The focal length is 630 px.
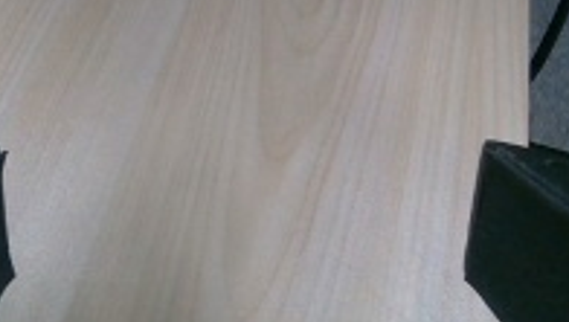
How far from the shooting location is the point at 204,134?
0.17 m

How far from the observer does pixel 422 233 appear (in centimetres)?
17.3

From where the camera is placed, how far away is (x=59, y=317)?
0.439ft

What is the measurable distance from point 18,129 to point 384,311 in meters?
0.10

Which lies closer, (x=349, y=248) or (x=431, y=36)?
(x=349, y=248)

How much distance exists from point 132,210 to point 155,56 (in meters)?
0.05

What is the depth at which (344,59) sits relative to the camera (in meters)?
0.19

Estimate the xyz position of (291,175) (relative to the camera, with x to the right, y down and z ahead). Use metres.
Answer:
(0.001, 0.004, 0.168)

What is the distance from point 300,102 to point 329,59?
19mm

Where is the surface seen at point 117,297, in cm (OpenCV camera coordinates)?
(-3.8, 3.1, 14.0)

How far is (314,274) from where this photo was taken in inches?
6.23

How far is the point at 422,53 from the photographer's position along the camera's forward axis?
0.20m

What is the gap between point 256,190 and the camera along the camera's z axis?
0.535ft

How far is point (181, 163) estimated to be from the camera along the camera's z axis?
0.16 metres

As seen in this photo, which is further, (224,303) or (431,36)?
(431,36)

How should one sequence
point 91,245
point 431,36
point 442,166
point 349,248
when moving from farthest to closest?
point 431,36 → point 442,166 → point 349,248 → point 91,245

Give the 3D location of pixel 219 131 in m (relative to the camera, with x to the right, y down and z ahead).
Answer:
(-0.018, -0.008, 0.167)

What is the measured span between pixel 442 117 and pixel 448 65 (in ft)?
0.06

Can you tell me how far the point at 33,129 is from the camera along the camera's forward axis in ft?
0.49

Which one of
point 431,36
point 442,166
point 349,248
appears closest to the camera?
point 349,248

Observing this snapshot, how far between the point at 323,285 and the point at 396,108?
2.34 inches

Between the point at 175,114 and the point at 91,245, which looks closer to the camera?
the point at 91,245

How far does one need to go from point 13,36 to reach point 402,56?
0.374 ft
